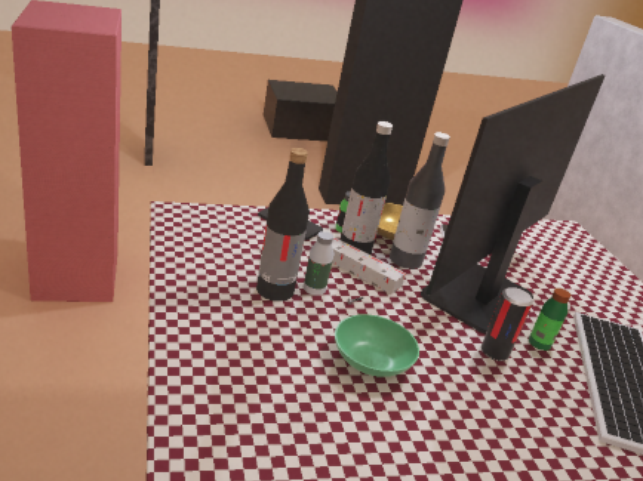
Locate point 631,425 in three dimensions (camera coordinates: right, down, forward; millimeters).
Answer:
(507, 304, 1095)

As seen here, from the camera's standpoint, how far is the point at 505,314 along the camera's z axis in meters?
1.152

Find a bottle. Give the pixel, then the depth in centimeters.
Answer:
(319, 264), 123.7 centimeters

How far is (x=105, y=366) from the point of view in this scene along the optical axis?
2044 millimetres

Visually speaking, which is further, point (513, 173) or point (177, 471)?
point (513, 173)

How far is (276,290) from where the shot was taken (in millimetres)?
1219

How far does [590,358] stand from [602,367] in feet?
0.084

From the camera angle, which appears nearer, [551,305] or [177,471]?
[177,471]

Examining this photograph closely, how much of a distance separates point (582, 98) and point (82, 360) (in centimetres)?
164.7

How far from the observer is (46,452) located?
1.724 metres

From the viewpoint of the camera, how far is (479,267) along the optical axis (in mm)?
1466

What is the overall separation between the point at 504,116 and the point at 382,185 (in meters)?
0.377

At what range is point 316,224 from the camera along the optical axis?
1.524m

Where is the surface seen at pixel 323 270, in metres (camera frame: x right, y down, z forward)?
(0.003, 0.058, 1.245)

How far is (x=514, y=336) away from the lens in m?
1.172

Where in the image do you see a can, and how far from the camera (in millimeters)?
(507, 323), 1157 millimeters

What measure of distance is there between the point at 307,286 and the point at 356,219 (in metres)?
0.204

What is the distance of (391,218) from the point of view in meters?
1.591
